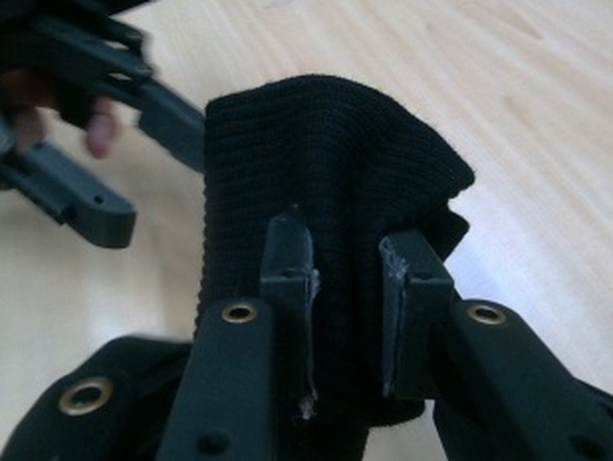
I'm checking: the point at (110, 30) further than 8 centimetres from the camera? yes
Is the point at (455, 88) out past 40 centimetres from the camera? no
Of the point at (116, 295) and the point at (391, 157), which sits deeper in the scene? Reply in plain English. The more distant is the point at (116, 295).
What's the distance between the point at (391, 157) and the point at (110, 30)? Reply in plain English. About 16.1 centimetres.
